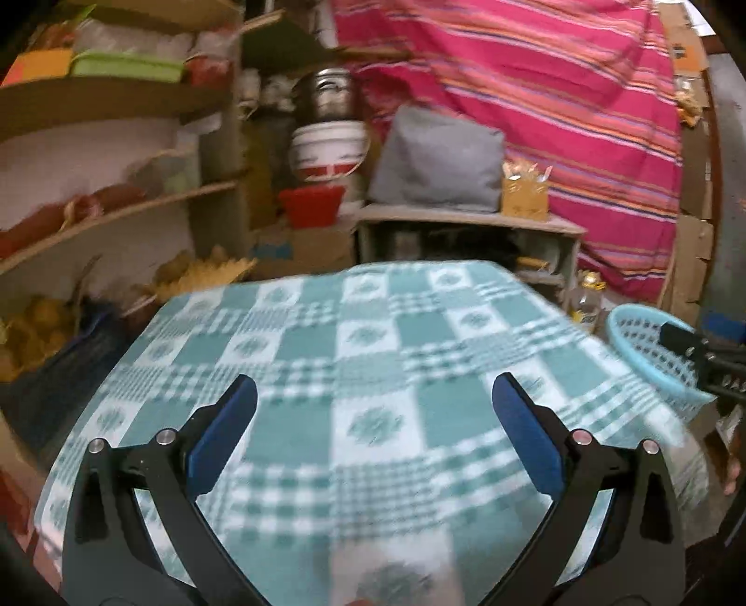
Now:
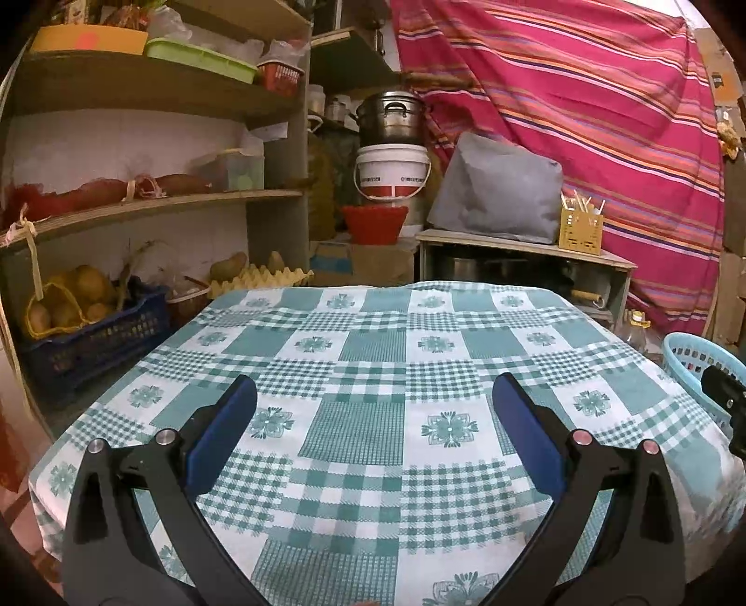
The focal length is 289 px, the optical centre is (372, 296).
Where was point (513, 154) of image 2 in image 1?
[452, 125]
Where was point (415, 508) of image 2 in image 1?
[344, 506]
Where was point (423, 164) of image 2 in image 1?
[360, 140]
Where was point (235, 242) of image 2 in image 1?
[178, 241]
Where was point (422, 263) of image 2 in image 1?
[363, 241]
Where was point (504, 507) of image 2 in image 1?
[425, 502]
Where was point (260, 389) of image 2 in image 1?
[207, 398]
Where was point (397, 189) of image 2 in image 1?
[335, 168]
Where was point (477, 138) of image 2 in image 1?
[416, 111]
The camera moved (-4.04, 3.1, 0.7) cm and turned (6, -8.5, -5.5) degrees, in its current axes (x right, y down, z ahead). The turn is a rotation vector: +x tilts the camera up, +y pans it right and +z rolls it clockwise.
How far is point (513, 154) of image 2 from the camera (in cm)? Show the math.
Same point in image 1: (452, 125)
Lens distortion: too large to triangulate
Depth ~ 81.3 cm
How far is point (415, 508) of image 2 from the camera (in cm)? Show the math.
Same point in image 1: (344, 506)
Lens distortion: too large to triangulate
Depth ~ 15.0 cm
